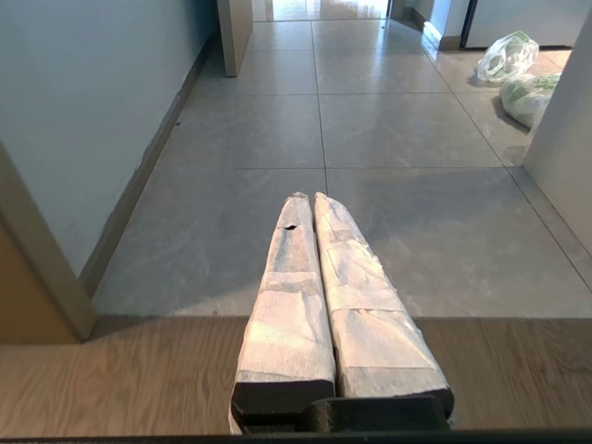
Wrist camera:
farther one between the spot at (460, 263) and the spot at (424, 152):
The spot at (424, 152)
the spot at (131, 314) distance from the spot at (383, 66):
1752 millimeters
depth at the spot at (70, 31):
871 millimeters
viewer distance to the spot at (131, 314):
901 millimeters
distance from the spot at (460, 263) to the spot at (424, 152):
542 millimeters
